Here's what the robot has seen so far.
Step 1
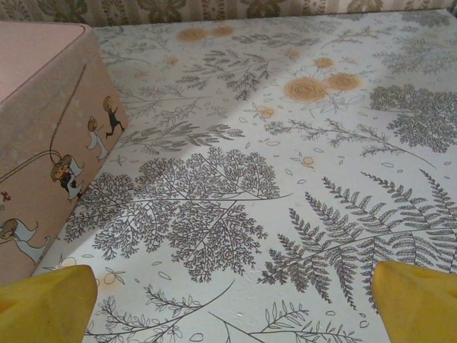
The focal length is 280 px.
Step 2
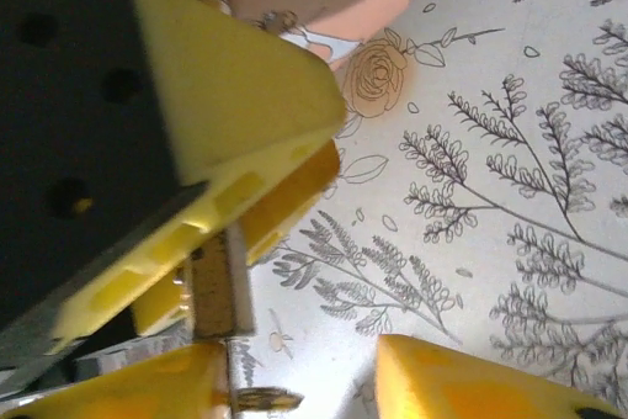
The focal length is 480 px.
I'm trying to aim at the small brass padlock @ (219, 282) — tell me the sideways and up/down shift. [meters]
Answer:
Shift 0.014 metres left and 0.020 metres up.
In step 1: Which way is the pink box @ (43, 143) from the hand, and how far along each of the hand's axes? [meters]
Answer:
0.112 metres left, 0.017 metres up and 0.087 metres forward.
